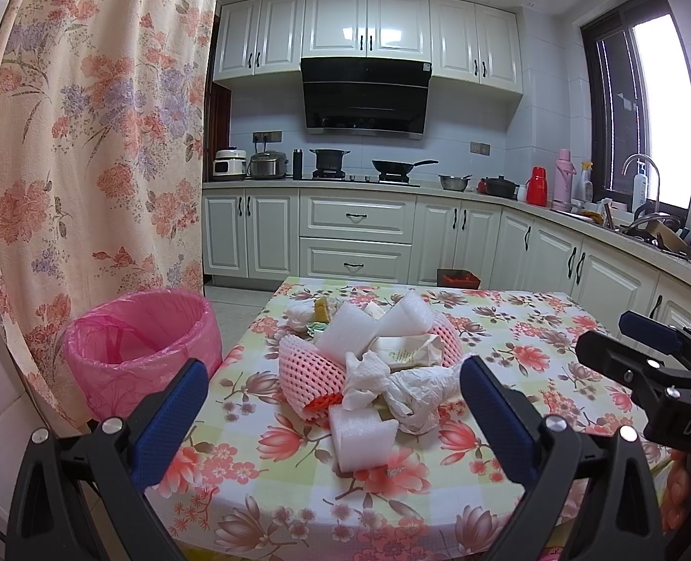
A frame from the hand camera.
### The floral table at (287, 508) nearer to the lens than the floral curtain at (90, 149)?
Yes

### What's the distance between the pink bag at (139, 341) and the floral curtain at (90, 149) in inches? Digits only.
14.9

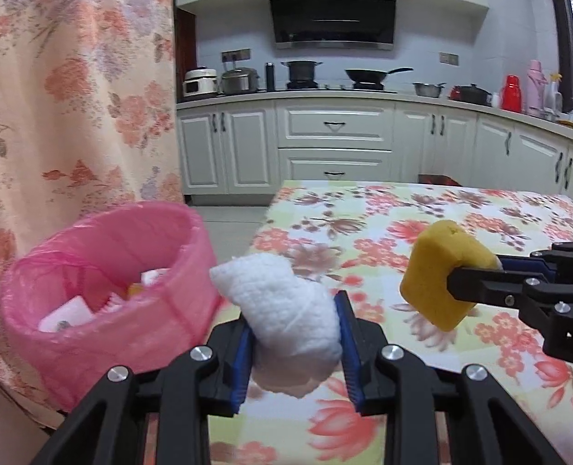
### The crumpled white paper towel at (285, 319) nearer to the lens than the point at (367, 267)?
Yes

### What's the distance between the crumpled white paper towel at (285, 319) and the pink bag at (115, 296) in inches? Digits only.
13.2

